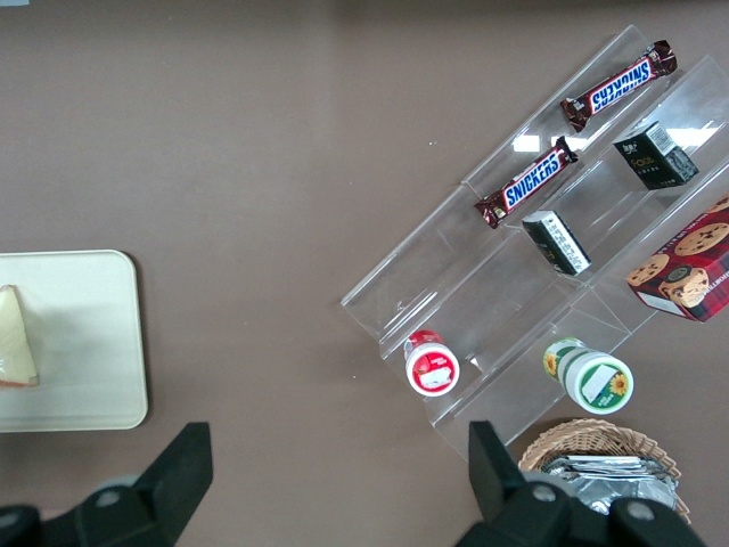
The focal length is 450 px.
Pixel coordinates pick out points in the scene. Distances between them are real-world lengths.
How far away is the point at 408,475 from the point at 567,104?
542 millimetres

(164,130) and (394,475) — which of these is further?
(394,475)

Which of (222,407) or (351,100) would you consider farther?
(222,407)

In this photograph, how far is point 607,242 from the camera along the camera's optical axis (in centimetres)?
59.9

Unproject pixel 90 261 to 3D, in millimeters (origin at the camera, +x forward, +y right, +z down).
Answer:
(625, -386, -12)

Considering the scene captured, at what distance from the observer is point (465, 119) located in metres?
0.600

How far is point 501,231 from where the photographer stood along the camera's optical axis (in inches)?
23.67

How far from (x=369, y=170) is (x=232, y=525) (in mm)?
548

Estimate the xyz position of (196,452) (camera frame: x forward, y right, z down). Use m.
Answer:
(0.128, -0.049, 0.052)

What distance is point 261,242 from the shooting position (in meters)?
0.619

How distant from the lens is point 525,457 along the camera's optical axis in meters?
0.613

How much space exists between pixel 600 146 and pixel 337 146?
339mm

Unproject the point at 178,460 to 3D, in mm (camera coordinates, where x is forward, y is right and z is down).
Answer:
(118, -50, 49)

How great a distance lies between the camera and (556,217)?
456mm

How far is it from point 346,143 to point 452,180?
151 millimetres

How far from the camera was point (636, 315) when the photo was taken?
50.2 centimetres

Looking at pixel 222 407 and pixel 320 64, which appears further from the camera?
pixel 222 407

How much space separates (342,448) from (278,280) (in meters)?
0.257

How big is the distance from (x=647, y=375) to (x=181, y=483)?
67.1 centimetres

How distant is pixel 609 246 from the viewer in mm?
596

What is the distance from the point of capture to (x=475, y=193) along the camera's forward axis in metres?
0.601
